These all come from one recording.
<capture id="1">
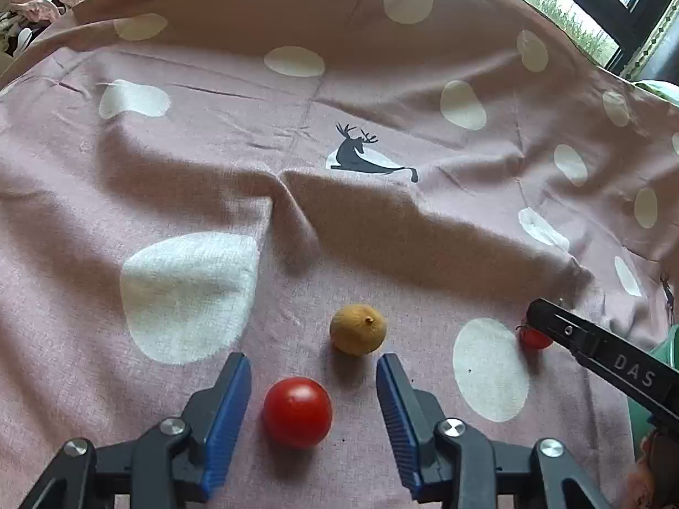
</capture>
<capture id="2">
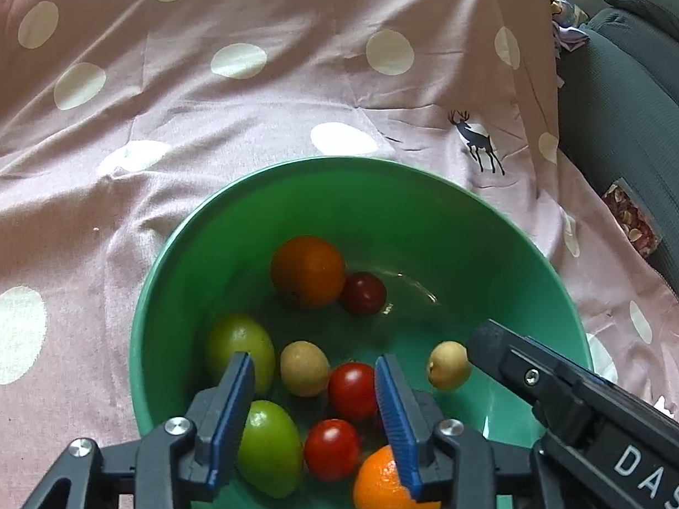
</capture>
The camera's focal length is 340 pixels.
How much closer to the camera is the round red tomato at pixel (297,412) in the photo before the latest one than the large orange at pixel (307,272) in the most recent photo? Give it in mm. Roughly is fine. 55
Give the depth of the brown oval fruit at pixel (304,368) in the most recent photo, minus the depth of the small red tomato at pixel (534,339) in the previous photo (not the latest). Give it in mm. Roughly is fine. -40
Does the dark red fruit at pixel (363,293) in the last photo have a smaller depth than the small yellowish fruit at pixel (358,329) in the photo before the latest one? no
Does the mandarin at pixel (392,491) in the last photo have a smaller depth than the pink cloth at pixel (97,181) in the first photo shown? yes
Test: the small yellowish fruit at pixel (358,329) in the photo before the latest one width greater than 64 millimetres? no
